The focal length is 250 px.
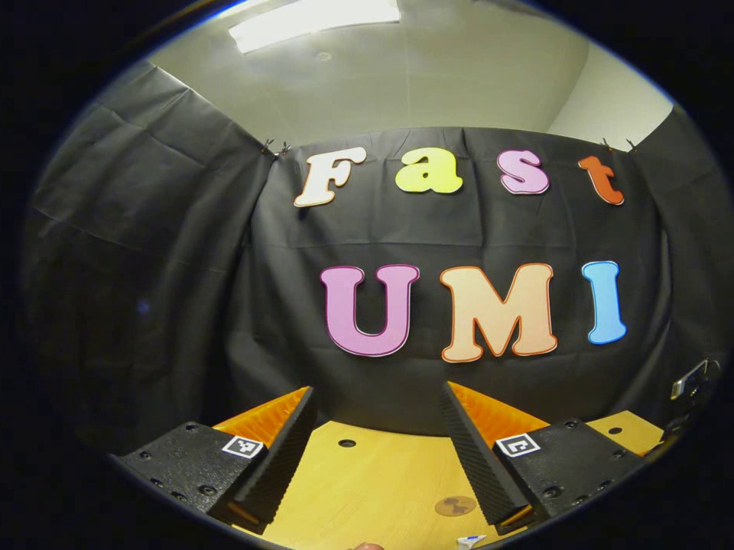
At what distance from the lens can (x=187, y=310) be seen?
0.582 meters

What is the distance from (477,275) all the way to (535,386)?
0.411 meters

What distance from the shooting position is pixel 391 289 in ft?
2.192

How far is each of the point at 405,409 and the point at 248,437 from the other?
2.171 ft

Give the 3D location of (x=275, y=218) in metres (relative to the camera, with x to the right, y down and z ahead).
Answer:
(-0.359, -0.249, 0.890)

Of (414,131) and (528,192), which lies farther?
(414,131)

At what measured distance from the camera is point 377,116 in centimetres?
183.3

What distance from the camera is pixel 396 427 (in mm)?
606

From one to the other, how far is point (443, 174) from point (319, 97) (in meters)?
1.712

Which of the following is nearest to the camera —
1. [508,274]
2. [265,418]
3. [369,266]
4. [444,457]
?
[265,418]

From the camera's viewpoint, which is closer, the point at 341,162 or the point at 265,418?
the point at 265,418

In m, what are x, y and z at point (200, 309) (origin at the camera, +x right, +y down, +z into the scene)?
(-0.521, 0.119, 0.631)

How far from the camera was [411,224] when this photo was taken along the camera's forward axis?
749mm

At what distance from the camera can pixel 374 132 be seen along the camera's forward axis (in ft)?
3.313

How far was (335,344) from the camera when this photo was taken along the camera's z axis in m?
0.683

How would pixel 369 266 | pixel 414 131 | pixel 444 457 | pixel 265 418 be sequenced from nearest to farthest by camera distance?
pixel 265 418
pixel 444 457
pixel 369 266
pixel 414 131

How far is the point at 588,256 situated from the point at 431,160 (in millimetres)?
697

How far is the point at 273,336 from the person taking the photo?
0.744 metres

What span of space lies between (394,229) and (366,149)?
525 mm

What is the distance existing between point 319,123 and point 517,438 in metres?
2.588

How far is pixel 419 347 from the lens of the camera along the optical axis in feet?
2.051

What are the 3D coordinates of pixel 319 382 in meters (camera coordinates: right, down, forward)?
(-0.153, 0.378, 0.687)

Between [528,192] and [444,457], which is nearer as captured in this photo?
[444,457]
